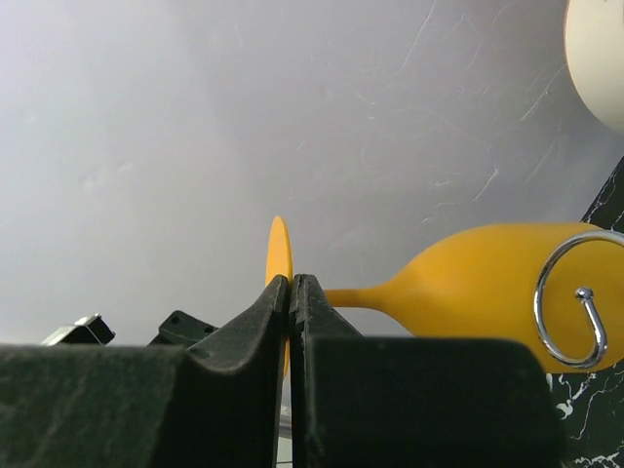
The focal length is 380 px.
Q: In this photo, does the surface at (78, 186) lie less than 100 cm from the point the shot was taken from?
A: yes
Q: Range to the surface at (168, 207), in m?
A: 0.590 m
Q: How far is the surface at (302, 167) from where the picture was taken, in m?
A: 0.560 m
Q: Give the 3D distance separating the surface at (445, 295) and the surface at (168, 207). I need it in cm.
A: 51.0 cm
